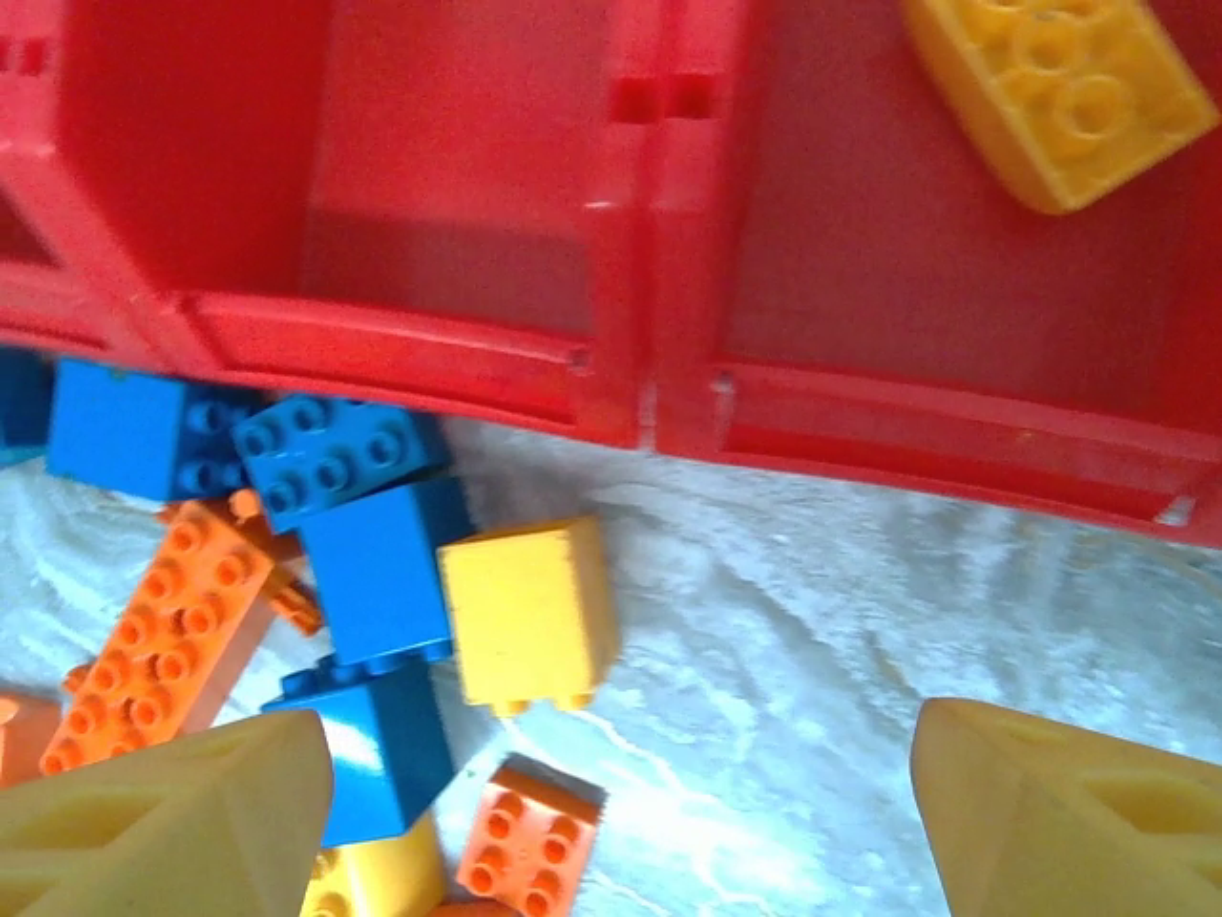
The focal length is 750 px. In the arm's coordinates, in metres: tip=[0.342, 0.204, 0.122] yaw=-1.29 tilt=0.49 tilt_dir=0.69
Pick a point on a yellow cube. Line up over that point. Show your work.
Yellow cube: pixel (526, 614)
Spot straight below the gripper: (702, 597)
Gap right in the picture ≈ -0.037 m
Gap up in the picture ≈ 0.001 m
Picture right, in the arm's axes = (cos(yaw), sin(yaw)) = (cos(-1.29), sin(-1.29)) = (0.277, -0.961)
Picture up, in the arm's axes = (-sin(yaw), cos(yaw)) = (0.961, 0.277)
Move = gap right × picture right + gap up × picture up = -0.037 × (0.277, -0.961) + 0.001 × (0.961, 0.277) = (-0.009, 0.036) m
Goal = tip + move = (0.342, 0.204) + (-0.009, 0.036) = (0.333, 0.240) m
Distance to move = √((-0.009)² + 0.036²) = 0.037 m
Lined up to begin with (within 0.02 m)? 0.037 ≥ 0.02, so no
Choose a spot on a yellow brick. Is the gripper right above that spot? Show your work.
Yellow brick: pixel (1060, 86)
Spot straight below the gripper: (702, 597)
Gap right in the picture ≈ 0.079 m
Gap up in the picture ≈ 0.112 m
Picture right, in the arm's axes = (cos(yaw), sin(yaw)) = (cos(-1.29), sin(-1.29)) = (0.277, -0.961)
Picture up, in the arm's axes = (-sin(yaw), cos(yaw)) = (0.961, 0.277)
Move = gap right × picture right + gap up × picture up = 0.079 × (0.277, -0.961) + 0.112 × (0.961, 0.277) = (0.130, -0.045) m
Goal = tip + move = (0.342, 0.204) + (0.130, -0.045) = (0.472, 0.159) m
Distance to move = √(0.130² + (-0.045)²) = 0.138 m
Lined up (within 0.02 m)? 0.138 ≥ 0.02, so no
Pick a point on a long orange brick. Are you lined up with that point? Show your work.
Long orange brick: pixel (163, 642)
Spot straight below the gripper: (702, 597)
Gap right in the picture ≈ -0.148 m
Gap up in the picture ≈ -0.012 m
Picture right, in the arm's axes = (cos(yaw), sin(yaw)) = (cos(-1.29), sin(-1.29)) = (0.277, -0.961)
Picture up, in the arm's axes = (-sin(yaw), cos(yaw)) = (0.961, 0.277)
Move = gap right × picture right + gap up × picture up = -0.148 × (0.277, -0.961) + (-0.012) × (0.961, 0.277) = (-0.053, 0.139) m
Goal = tip + move = (0.342, 0.204) + (-0.053, 0.139) = (0.289, 0.343) m
Distance to move = √((-0.053)² + 0.139²) = 0.149 m
Lined up (within 0.02 m)? 0.149 ≥ 0.02, so no
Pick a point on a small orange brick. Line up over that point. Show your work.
Small orange brick: pixel (520, 831)
Spot straight below the gripper: (702, 597)
Gap right in the picture ≈ -0.048 m
Gap up in the picture ≈ -0.062 m
Picture right, in the arm's axes = (cos(yaw), sin(yaw)) = (cos(-1.29), sin(-1.29)) = (0.277, -0.961)
Picture up, in the arm's axes = (-sin(yaw), cos(yaw)) = (0.961, 0.277)
Move = gap right × picture right + gap up × picture up = -0.048 × (0.277, -0.961) + (-0.062) × (0.961, 0.277) = (-0.073, 0.029) m
Goal = tip + move = (0.342, 0.204) + (-0.073, 0.029) = (0.269, 0.233) m
Distance to move = √((-0.073)² + 0.029²) = 0.079 m
Lined up to begin with (within 0.02 m)? 0.079 ≥ 0.02, so no
